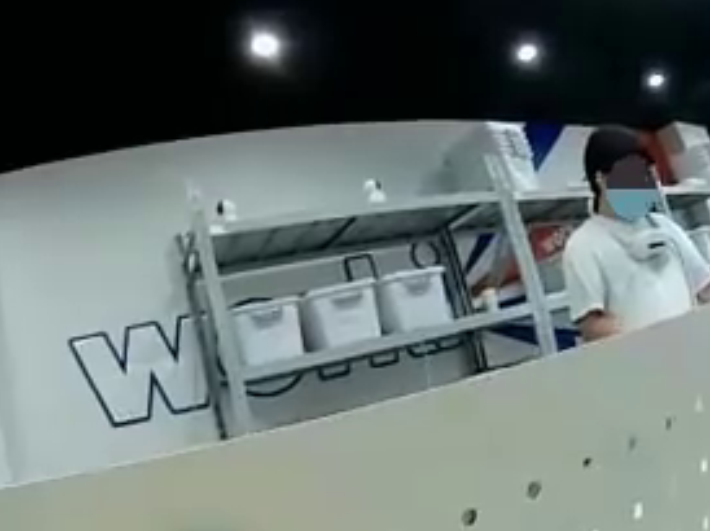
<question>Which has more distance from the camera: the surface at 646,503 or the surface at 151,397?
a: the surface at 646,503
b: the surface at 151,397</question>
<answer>b</answer>
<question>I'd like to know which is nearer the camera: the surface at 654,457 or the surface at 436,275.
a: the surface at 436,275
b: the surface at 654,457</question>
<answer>b</answer>
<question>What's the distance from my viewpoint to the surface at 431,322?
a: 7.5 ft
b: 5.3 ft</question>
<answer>a</answer>
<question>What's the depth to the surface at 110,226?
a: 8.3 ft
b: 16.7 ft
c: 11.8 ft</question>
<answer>a</answer>
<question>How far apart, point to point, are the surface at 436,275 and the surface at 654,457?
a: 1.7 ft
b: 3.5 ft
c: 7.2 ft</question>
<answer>c</answer>
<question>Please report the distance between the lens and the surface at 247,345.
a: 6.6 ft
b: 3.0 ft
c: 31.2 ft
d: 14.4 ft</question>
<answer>a</answer>
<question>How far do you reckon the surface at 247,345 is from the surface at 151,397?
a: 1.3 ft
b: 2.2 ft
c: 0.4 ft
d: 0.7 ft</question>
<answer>b</answer>
